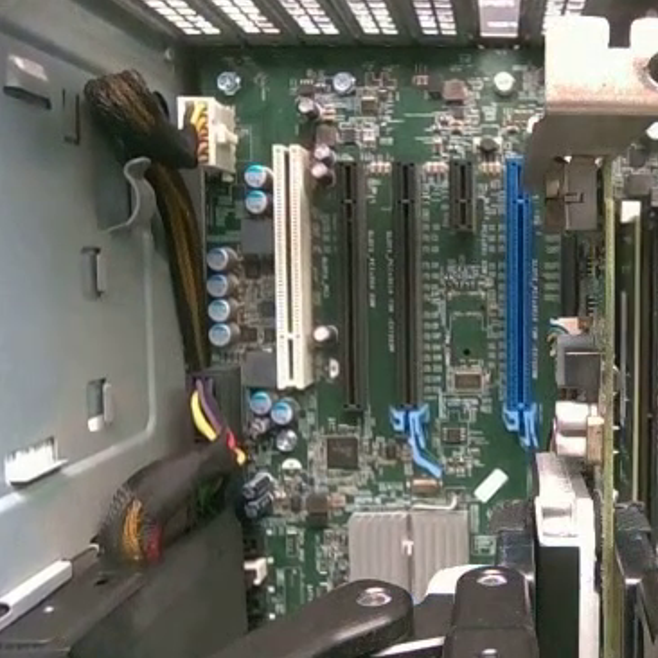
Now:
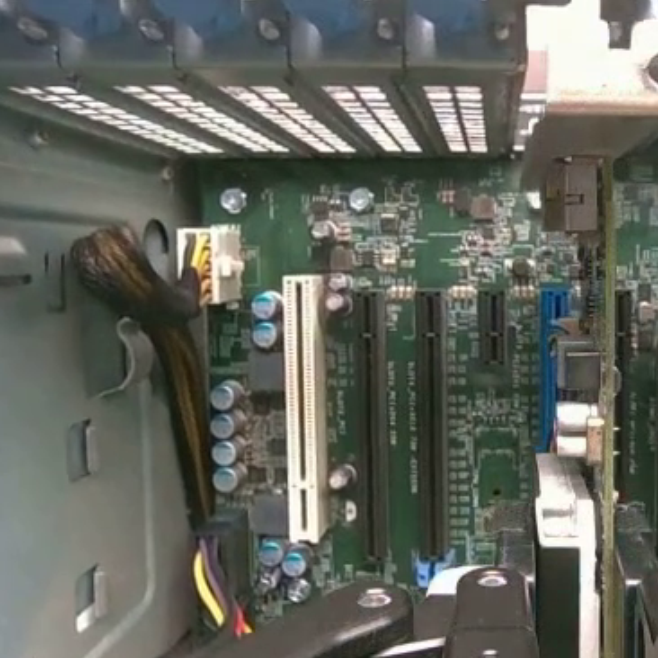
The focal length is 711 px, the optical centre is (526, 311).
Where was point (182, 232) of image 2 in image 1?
[182, 100]
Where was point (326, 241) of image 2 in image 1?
[312, 118]
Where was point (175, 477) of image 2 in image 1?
[174, 330]
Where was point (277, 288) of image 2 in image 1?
[268, 161]
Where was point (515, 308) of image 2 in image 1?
[483, 182]
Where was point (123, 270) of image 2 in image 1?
[130, 104]
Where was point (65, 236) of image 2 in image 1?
[79, 78]
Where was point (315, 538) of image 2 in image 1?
[301, 385]
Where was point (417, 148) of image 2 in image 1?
[394, 29]
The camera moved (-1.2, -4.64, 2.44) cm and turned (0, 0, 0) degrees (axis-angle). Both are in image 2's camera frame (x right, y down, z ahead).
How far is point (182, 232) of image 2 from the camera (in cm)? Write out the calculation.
Same point in image 1: (182, 100)
Lens distortion: small
With the camera's turn undone = (182, 100) rotated by (0, 0, 0) degrees = (182, 100)
Shift in y = 100 - 232 = -132 px
Pixels from centre = 100 - 311 = -211 px
Depth = (focal length * move down - pixels from centre * move ahead) / shift = (711 * (-4.64) - (-211) * 2.44) / (-132) = (-3299.04 - (-514.84)) / (-132) = -2784.2 / (-132) = 21.1 cm
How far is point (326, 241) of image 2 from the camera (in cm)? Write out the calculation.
Same point in image 1: (312, 118)
Lens distortion: small
With the camera's turn undone = (312, 118) rotated by (0, 0, 0) degrees = (312, 118)
Shift in y = 118 - 241 = -123 px
Pixels from centre = 118 - 311 = -193 px
Depth = (focal length * move down - pixels from centre * move ahead) / shift = (711 * (-4.64) - (-193) * 2.44) / (-123) = (-3299.04 - (-470.92)) / (-123) = -2828.12 / (-123) = 23.0 cm
